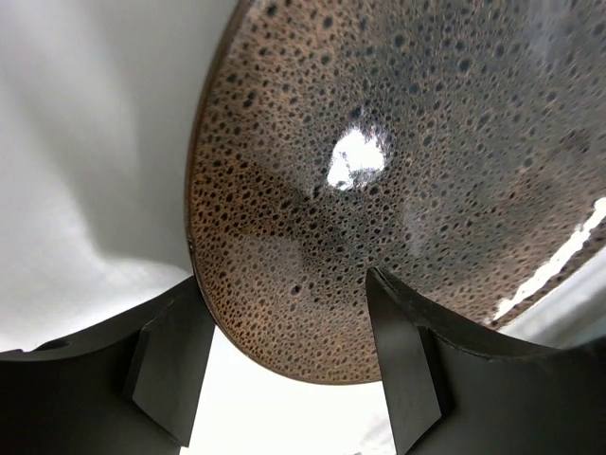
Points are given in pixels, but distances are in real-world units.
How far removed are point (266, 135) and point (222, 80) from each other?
20 mm

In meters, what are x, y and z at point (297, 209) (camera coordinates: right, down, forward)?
(-0.003, -0.008, 0.133)

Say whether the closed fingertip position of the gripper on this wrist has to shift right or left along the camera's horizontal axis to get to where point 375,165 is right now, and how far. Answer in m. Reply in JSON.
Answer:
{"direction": "right", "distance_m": 0.031}

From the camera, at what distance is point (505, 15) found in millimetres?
118

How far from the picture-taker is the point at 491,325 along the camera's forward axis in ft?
0.73

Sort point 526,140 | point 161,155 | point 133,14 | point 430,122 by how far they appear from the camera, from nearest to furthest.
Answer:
point 133,14 → point 161,155 → point 430,122 → point 526,140

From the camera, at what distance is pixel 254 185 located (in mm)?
121

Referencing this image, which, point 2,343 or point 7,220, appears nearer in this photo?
point 7,220

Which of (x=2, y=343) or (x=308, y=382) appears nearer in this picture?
(x=2, y=343)

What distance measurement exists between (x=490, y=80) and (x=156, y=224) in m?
0.13

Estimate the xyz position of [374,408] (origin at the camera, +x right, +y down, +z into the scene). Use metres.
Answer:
(0.054, 0.136, 0.287)

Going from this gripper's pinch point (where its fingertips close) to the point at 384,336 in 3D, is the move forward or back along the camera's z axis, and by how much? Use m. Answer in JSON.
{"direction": "back", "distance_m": 0.029}

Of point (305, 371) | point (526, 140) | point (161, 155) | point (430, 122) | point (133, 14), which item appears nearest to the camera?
point (133, 14)

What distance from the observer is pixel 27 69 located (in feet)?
0.29

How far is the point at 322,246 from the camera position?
14.7cm

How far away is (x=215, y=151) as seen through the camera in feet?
0.36

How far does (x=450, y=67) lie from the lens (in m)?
0.12

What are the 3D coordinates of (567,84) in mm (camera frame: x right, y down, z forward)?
(102, -58, 143)

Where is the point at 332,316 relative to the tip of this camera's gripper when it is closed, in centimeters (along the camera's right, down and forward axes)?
(1.8, 2.2, 2.1)

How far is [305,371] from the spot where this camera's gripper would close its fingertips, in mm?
61

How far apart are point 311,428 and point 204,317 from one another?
0.597 ft

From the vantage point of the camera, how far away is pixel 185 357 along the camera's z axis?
11.0 cm

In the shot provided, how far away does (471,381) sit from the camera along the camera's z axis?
0.06 metres

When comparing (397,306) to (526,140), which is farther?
(526,140)

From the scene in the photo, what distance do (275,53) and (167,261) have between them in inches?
3.17

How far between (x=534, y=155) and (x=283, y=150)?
0.380ft

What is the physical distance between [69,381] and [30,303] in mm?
89
